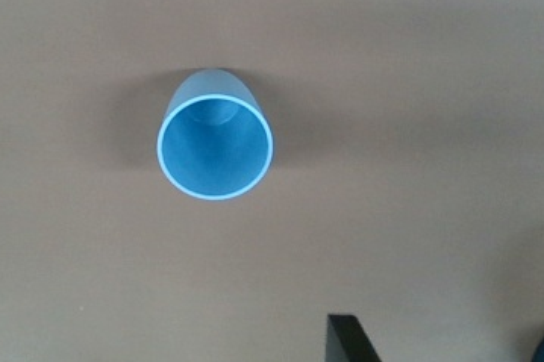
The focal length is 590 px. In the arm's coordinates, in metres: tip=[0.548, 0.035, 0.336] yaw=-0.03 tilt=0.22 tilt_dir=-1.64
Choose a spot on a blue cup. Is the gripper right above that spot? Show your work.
Blue cup: at (215, 146)
Going straight down, the gripper lands at: (183, 53)
Offset right in the image ≈ 0.025 m
Offset up in the image ≈ -0.069 m
Image right, in the arm's axes = (cos(yaw), sin(yaw)) = (cos(-0.03), sin(-0.03)) = (1.000, -0.030)
Image up, in the arm's axes = (-sin(yaw), cos(yaw)) = (0.030, 1.000)
Move = offset right · image right + offset up · image up = 0.025 · (1.000, -0.030) + (-0.069) · (0.030, 1.000) = (0.023, -0.070) m
Goal = tip + move = (0.548, 0.035) + (0.023, -0.070) = (0.571, -0.035) m
Distance to move = √(0.023² + (-0.070)²) = 0.074 m
Lined up (within 0.02 m)? 0.074 ≥ 0.02, so no
